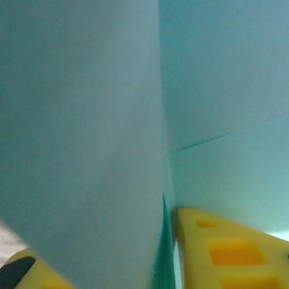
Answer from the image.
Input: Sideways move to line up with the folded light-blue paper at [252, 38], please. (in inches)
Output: 0.9 inches right
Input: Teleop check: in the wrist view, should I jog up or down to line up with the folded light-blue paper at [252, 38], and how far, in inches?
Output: 2.2 inches up
